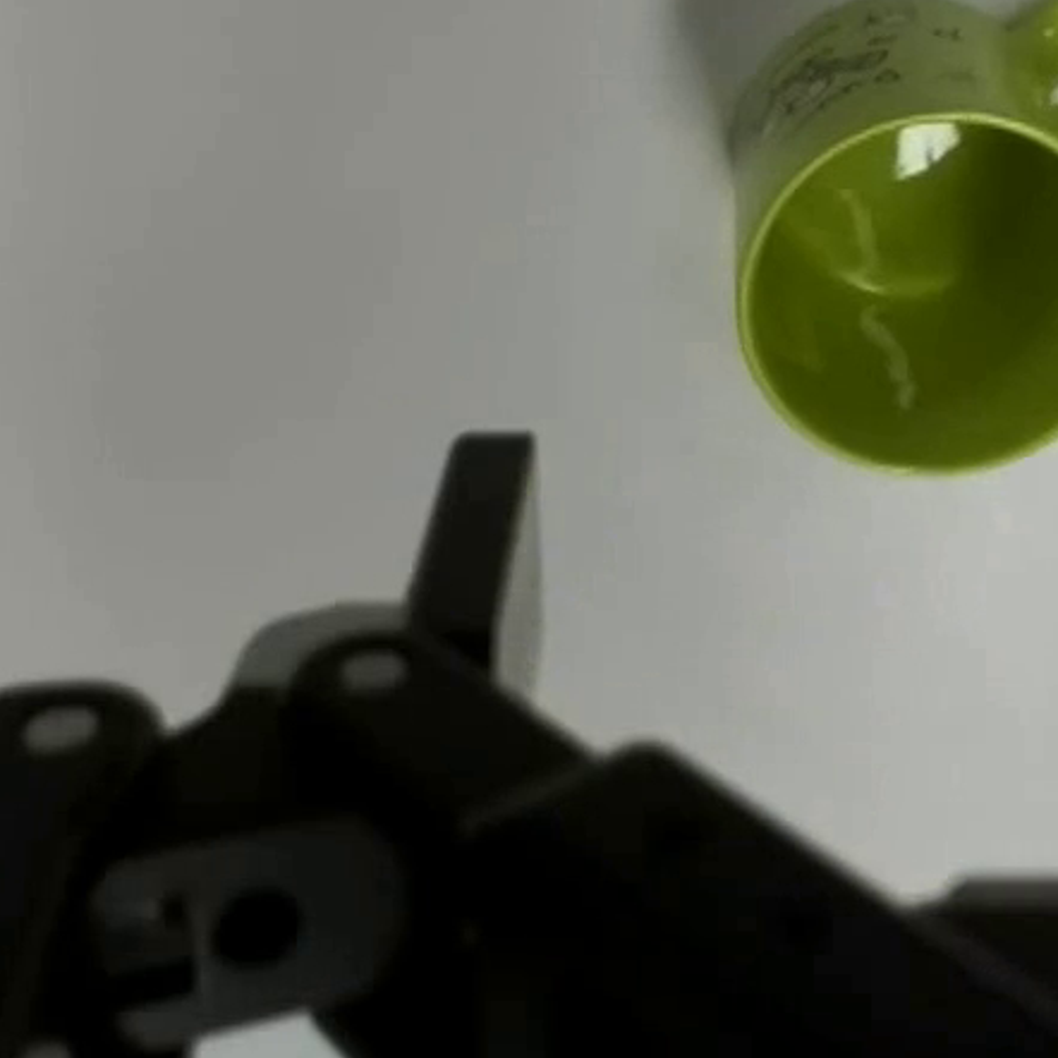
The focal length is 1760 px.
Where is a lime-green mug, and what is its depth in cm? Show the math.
Pixel: (939, 276)
Edges: (967, 7), (991, 463)
Apparent size = √((991 − 967)² + (463 − 7)²) = 457 px
Physical size ≈ 10.7 cm
Depth = focal length × physical size ÷ apparent size = 1760 × 10.7 ÷ 457 = 41.2 cm
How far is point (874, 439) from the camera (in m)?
0.395
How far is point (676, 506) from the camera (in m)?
0.495
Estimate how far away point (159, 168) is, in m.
0.454
